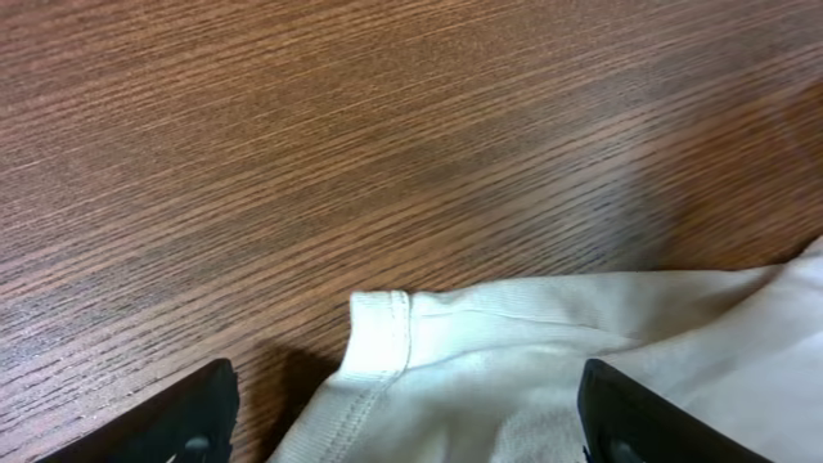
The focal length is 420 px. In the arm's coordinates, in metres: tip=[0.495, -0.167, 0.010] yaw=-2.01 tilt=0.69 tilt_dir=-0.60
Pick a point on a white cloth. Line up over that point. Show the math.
White cloth: at (450, 390)
Spot straight below the gripper: (400, 372)
Offset right in the image ≈ 0.014 m
Offset up in the image ≈ -0.004 m
Image right, in the arm's axes = (cos(yaw), sin(yaw)) = (cos(-2.01), sin(-2.01)) = (-0.425, -0.905)
Image up, in the arm's axes = (-sin(yaw), cos(yaw)) = (0.905, -0.425)
Move = offset right × image right + offset up × image up = 0.014 × (-0.425, -0.905) + (-0.004) × (0.905, -0.425) = (-0.010, -0.011) m
Goal = tip + move = (0.495, -0.167) + (-0.010, -0.011) = (0.485, -0.178) m
Distance to move = √((-0.010)² + (-0.011)²) = 0.015 m
Lined up already (within 0.02 m)? 0.015 < 0.02, so yes
